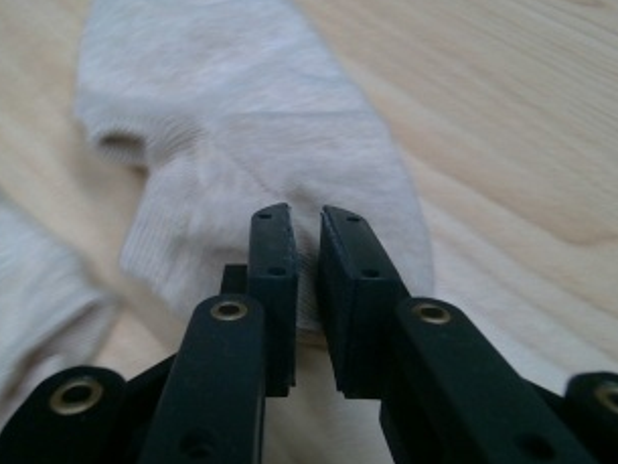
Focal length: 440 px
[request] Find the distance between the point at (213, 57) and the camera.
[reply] ~5.4 inches
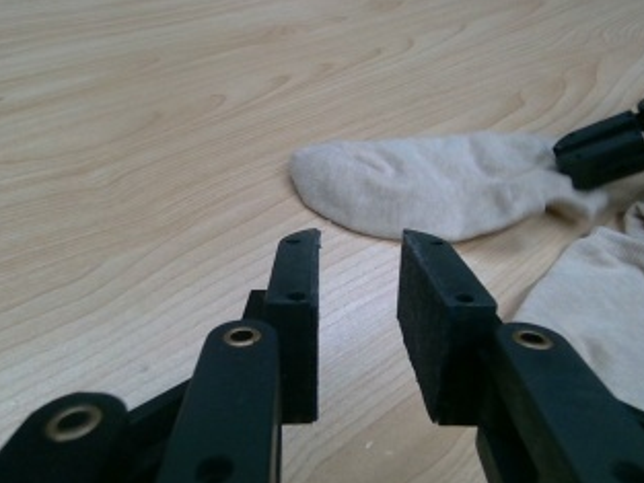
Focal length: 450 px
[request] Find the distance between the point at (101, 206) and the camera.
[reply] ~8.4 inches
